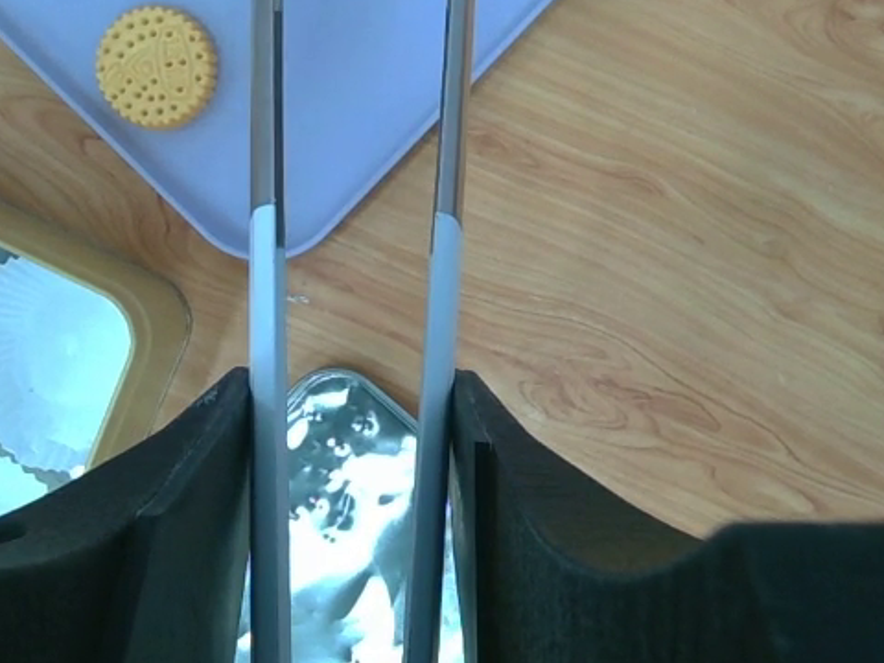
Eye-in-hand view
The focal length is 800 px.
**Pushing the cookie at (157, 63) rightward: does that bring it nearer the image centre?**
yes

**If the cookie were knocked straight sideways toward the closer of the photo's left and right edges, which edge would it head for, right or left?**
left

